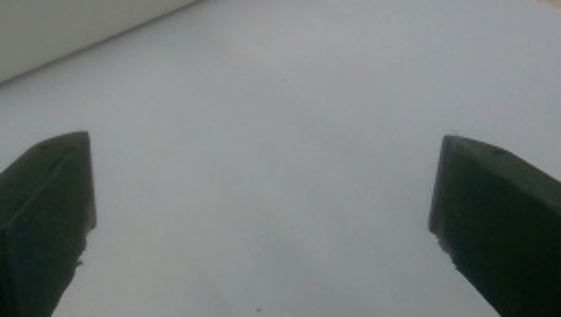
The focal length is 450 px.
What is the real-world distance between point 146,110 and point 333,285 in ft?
0.47

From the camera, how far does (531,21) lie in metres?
0.32

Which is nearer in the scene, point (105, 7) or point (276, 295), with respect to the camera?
point (276, 295)

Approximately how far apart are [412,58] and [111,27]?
0.659 ft

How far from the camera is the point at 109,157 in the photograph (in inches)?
9.39

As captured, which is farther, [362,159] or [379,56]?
[379,56]

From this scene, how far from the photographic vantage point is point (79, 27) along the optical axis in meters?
0.27

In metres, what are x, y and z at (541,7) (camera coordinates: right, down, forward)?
(0.183, -0.108, 0.334)

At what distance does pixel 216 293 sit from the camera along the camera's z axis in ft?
0.65

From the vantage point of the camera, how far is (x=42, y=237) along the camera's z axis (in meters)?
0.07

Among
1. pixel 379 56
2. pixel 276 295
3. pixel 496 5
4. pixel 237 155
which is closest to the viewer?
pixel 276 295

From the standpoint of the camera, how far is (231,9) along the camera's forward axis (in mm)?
325

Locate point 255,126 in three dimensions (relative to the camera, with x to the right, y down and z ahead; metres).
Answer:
(-0.015, -0.019, 0.257)

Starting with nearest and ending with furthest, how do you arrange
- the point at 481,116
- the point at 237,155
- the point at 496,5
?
1. the point at 237,155
2. the point at 481,116
3. the point at 496,5

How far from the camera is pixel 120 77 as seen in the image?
0.908 feet

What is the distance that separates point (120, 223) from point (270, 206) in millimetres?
75

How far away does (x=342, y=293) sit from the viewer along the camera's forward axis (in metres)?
0.20

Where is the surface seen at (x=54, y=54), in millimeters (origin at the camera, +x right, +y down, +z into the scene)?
(-149, -68, 274)

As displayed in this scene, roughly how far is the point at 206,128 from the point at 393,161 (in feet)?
0.34

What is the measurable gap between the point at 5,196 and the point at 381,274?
0.567 feet

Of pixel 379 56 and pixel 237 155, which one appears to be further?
pixel 379 56

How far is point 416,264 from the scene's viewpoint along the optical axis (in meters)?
0.21

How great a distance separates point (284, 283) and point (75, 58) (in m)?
0.20
